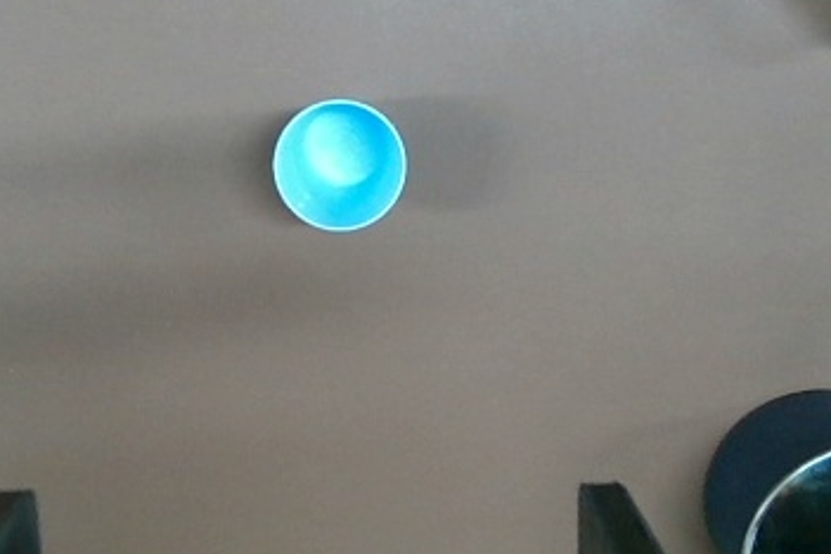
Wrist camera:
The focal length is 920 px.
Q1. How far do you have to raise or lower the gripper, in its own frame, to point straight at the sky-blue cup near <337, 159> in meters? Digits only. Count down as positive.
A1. -0.012

